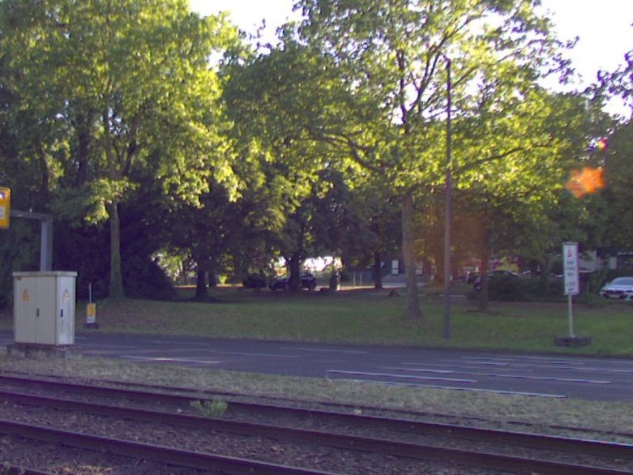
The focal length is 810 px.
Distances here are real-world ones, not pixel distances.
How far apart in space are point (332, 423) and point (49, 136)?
33291 mm

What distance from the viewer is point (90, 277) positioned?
145 ft

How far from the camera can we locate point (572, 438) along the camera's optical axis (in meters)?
9.09

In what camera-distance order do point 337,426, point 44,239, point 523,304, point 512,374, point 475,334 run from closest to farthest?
point 337,426 → point 512,374 → point 475,334 → point 44,239 → point 523,304

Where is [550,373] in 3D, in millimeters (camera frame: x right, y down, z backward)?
(4936, 2904, -19006)

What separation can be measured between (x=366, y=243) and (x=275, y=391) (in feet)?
160

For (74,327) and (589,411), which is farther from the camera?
(74,327)

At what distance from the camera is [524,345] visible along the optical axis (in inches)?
1096

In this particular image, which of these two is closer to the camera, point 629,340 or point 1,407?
point 1,407

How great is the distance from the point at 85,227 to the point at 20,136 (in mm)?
6127

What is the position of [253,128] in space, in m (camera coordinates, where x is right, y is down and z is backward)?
(-2.41, -3.94, -30.59)

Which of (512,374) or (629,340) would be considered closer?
(512,374)

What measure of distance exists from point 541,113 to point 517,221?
22.8 ft

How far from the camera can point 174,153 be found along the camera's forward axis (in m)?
37.6

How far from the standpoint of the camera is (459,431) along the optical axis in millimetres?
9545

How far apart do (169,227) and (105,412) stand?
37749 millimetres

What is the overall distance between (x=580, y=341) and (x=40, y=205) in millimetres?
30726

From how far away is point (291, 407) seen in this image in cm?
1125

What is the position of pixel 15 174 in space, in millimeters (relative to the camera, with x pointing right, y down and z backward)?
(-17429, -3700, -45157)

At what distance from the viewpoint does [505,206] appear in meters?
41.5

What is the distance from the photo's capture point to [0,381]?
43.9ft

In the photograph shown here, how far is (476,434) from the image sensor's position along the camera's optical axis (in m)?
9.42

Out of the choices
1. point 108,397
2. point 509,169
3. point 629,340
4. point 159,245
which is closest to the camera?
point 108,397
